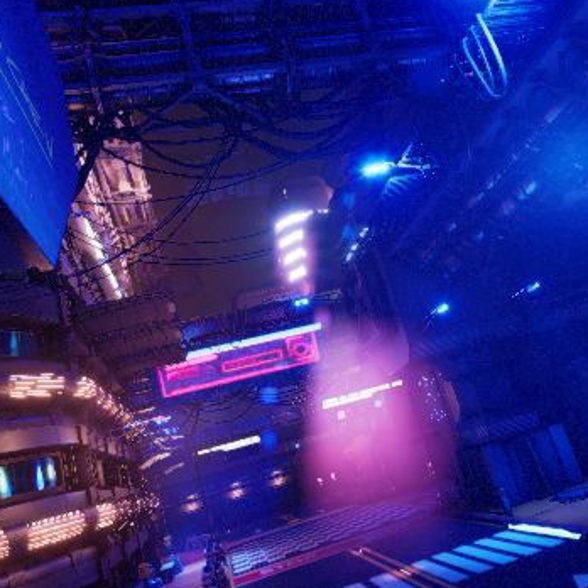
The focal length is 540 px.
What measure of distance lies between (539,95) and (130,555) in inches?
1050

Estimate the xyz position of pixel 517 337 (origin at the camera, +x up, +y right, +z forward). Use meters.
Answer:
(-2.24, 11.56, 27.31)

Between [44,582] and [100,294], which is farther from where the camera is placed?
[100,294]

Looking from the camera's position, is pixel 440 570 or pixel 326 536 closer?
pixel 440 570

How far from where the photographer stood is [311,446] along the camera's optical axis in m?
64.4

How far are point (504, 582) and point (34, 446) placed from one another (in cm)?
1506

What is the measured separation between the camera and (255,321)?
143 feet

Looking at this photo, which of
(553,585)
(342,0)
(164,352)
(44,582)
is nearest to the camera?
(553,585)

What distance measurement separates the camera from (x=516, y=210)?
1932 cm

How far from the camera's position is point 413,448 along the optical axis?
42.4 m

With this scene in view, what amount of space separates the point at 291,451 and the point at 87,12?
55.9m

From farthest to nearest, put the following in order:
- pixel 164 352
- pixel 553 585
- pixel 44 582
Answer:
pixel 164 352 → pixel 44 582 → pixel 553 585

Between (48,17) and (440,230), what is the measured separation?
15.2 meters

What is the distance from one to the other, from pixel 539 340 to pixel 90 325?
73.4ft

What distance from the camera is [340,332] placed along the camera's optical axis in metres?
47.0

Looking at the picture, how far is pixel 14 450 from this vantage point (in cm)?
1774

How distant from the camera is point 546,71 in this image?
14264mm

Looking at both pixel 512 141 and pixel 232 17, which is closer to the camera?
pixel 232 17

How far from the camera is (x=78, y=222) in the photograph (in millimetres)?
24710

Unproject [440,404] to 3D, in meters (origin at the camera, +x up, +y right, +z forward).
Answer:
(-9.25, 12.25, 44.33)

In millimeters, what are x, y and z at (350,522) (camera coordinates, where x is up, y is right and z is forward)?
(-14461, 3643, 33705)

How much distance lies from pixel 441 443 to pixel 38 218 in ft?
136

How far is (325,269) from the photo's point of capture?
159ft
